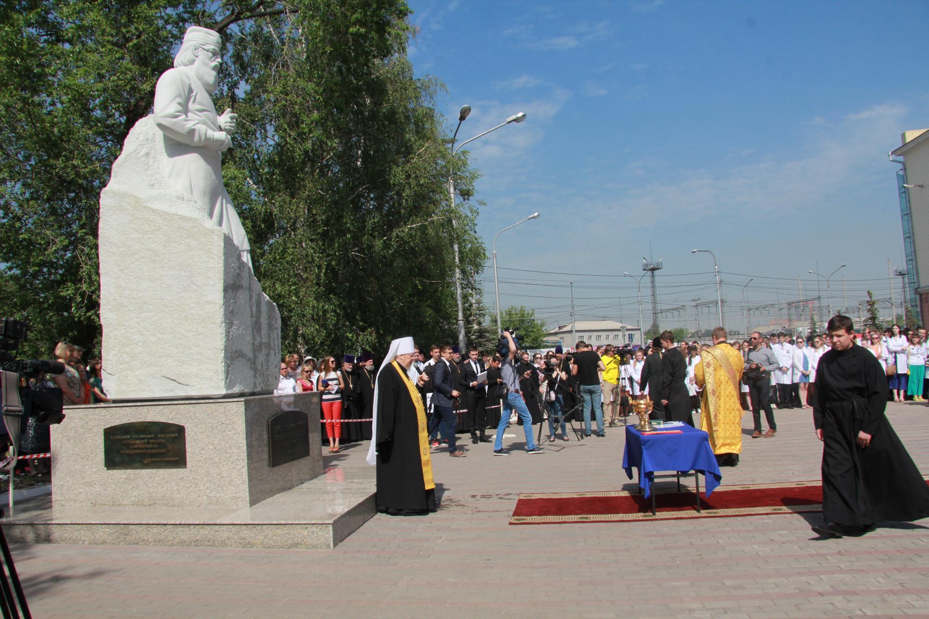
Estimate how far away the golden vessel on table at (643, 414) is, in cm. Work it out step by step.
Opposite edges: (642, 395), (651, 430)
True size ≈ 40.6 cm
Size in the image = √((651 - 642)² + (430 - 395)²) = 36 px
Focal length ≈ 680 px
Distance from the camera = focal length × true size / size in the image = 680 × 40.6 / 36 = 766.9 cm
